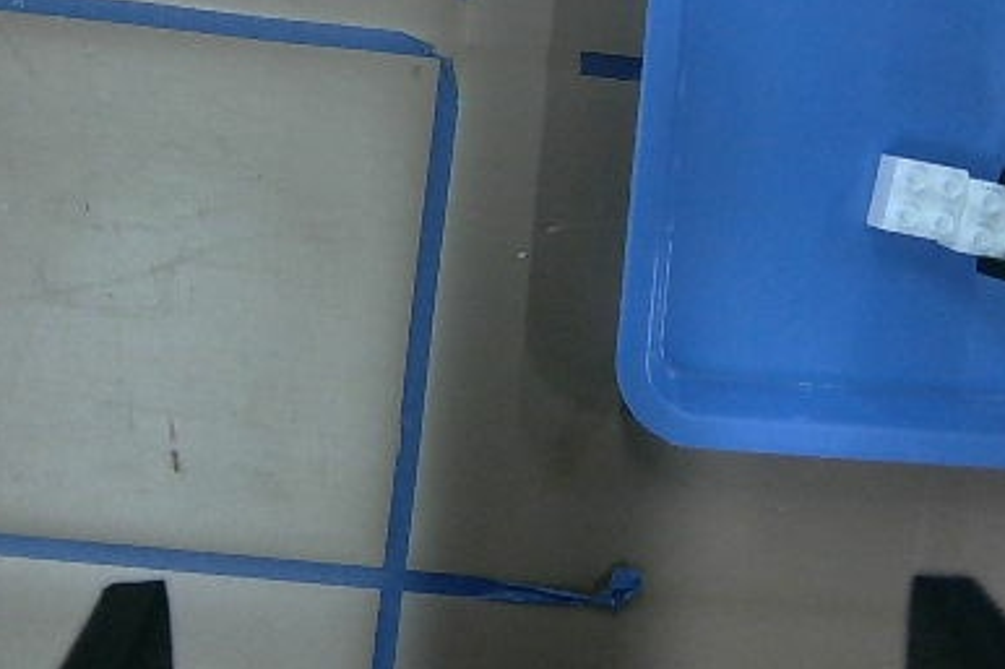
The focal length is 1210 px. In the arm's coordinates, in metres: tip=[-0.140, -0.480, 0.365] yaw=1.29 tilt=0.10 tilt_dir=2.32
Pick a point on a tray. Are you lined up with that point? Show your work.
Tray: at (912, 428)
Spot straight below the gripper: (446, 263)
Gap right in the image ≈ 0.198 m
Gap up in the image ≈ -0.074 m
Image right, in the arm's axes = (cos(yaw), sin(yaw)) = (cos(1.29), sin(1.29)) = (0.277, 0.961)
Image up, in the arm's axes = (-sin(yaw), cos(yaw)) = (-0.961, 0.277)
Move = gap right * image right + gap up * image up = 0.198 * (0.277, 0.961) + (-0.074) * (-0.961, 0.277) = (0.126, 0.170) m
New position = tip + move = (-0.140, -0.480) + (0.126, 0.170) = (-0.014, -0.310) m
Distance to move = sqrt(0.126^2 + 0.170^2) = 0.212 m
Lined up (within 0.02 m)? 0.212 >= 0.02, so no
